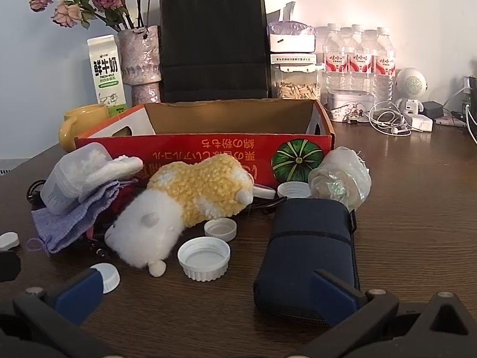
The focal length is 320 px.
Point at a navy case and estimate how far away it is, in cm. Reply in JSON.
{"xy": [311, 236], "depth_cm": 23.1}
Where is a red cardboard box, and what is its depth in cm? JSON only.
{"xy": [280, 140], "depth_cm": 33.1}
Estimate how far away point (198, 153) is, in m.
0.362
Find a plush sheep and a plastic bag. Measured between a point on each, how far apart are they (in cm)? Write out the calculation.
Plush sheep: pixel (183, 196), depth ~ 27.1 cm
Plastic bag: pixel (342, 179), depth ~ 28.2 cm
Gap in the image plane ~ 14.9 cm
Depth gap = 28.2 - 27.1 = 1.1 cm
Total distance = sqrt(gap in the image plane**2 + depth gap**2) = sqrt(14.9**2 + 1.1**2) = 14.9 cm
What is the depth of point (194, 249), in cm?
25.7
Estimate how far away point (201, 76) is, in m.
0.714
